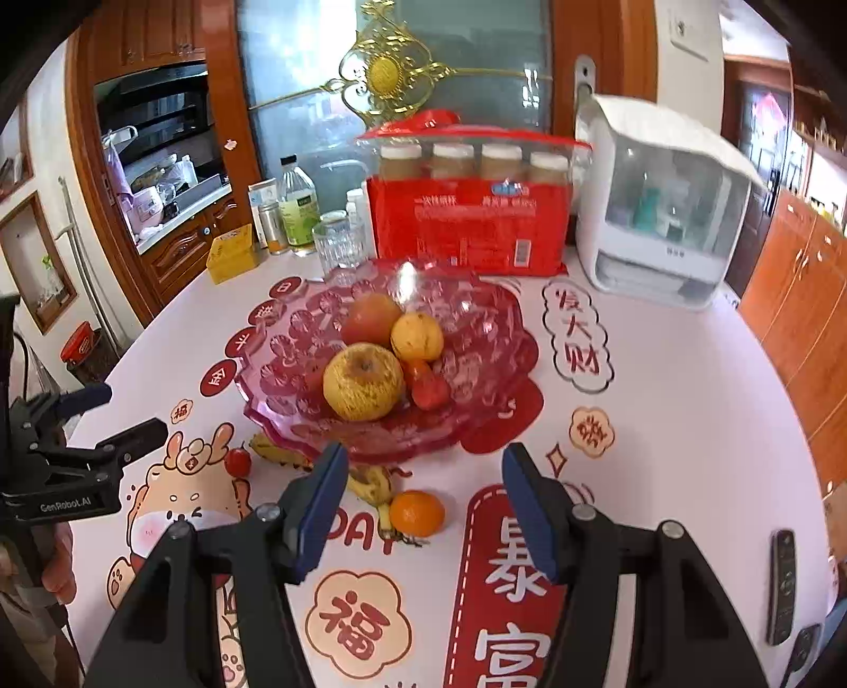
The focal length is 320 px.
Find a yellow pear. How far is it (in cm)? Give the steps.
Position in the image: (364, 381)
Edge pixels: (322, 381), (404, 381)
Span in pixels = 404 − 322 = 82 px
True span ≈ 7.1 cm
Depth = focal length × true span / span in pixels = 320 × 7.1 / 82 = 27.7 cm
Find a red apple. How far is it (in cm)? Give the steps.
Position in the image: (371, 318)
Edge pixels: (348, 312), (391, 328)
Span in pixels = √((391 − 348)² + (328 − 312)²) = 46 px
True span ≈ 4.7 cm
Depth = focal length × true span / span in pixels = 320 × 4.7 / 46 = 32.7 cm
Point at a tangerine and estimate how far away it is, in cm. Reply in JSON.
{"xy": [417, 512], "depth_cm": 20.9}
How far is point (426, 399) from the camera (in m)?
0.278
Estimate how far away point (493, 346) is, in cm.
30.3
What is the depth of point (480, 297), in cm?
34.0
